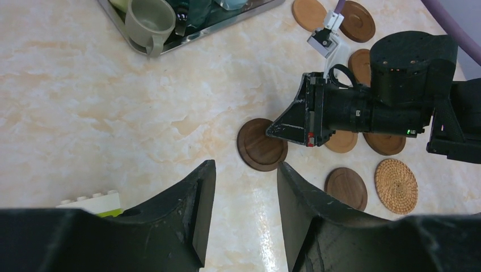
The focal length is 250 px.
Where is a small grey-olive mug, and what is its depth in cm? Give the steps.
Pixel: (151, 14)
Edge pixels: (126, 28), (173, 28)
Size in pixels = 173 - 126 = 47 px
Physical size ≈ 6.6 cm
Depth = focal length × physical size / size in pixels = 250 × 6.6 / 47 = 35.1 cm
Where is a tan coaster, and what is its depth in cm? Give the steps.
Pixel: (395, 179)
Edge pixels: (396, 160), (396, 212)
Size in pixels = 212 - 160 = 52 px
Physical size ≈ 10.4 cm
Depth = focal length × physical size / size in pixels = 250 × 10.4 / 52 = 50.0 cm
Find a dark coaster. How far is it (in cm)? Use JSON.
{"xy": [345, 186], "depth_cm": 43.5}
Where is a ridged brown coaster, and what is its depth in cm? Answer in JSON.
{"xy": [358, 25], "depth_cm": 57.4}
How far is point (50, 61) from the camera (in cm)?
33.7
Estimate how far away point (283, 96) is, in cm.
45.2
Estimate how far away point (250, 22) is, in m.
0.47
